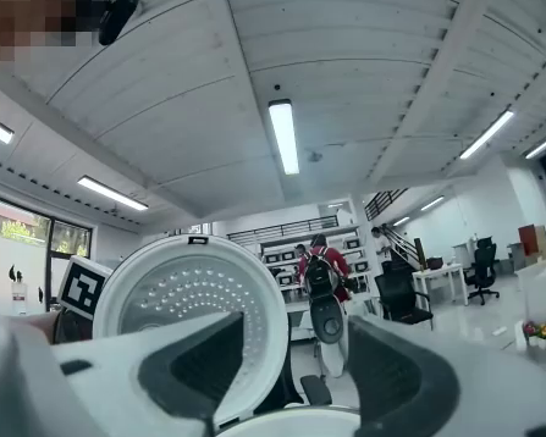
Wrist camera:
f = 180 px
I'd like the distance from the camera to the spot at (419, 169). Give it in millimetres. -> 3177 mm, roughly.
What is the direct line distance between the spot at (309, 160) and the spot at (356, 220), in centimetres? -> That's roughly 179.7 cm.
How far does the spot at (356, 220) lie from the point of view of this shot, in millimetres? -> Maybe 3365 mm.
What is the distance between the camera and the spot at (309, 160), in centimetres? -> Looks like 222.4 cm.
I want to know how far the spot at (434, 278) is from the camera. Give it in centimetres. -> It's roughly 358.4 cm from the lens.
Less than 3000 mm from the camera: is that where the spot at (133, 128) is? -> Yes.
